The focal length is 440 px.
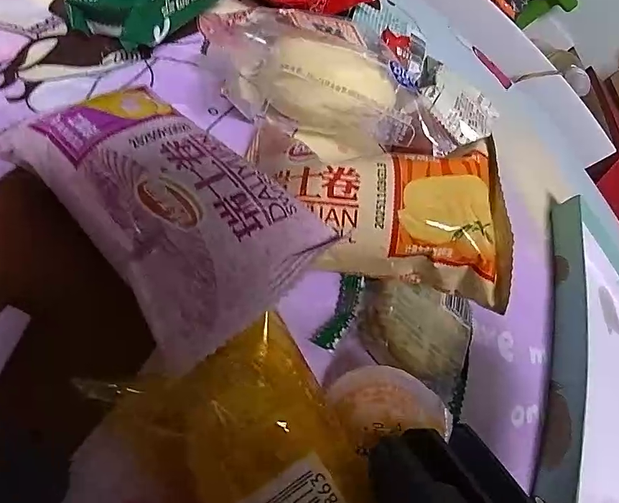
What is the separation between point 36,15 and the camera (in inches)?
6.12

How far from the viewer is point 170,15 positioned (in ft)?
0.536

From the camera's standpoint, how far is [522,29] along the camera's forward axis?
2.044 feet

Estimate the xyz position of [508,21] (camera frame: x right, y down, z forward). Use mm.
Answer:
(223, -250, 395)

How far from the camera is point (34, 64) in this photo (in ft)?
0.477

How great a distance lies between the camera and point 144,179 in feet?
0.339

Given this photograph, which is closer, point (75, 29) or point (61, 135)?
point (61, 135)

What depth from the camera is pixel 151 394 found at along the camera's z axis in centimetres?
12.2

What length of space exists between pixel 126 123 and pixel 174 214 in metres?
0.035

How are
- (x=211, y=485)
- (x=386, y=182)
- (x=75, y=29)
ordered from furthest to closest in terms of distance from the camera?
(x=75, y=29) → (x=386, y=182) → (x=211, y=485)

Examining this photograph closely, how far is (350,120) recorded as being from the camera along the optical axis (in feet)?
0.578

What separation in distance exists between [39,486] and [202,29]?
20.0cm

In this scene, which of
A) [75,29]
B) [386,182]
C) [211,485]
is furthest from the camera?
[75,29]

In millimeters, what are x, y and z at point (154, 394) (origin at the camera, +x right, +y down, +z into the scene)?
(-46, 43, 122)

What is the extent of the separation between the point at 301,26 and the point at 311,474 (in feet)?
0.533

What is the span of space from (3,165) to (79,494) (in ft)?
0.371

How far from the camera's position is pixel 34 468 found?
0.227 feet

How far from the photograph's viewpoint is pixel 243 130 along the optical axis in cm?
18.1

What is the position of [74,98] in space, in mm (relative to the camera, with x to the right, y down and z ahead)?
(-87, -63, 148)

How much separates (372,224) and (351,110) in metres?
0.059

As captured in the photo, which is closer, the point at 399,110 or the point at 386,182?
the point at 386,182

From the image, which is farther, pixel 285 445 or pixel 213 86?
pixel 213 86

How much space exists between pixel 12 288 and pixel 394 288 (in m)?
0.132
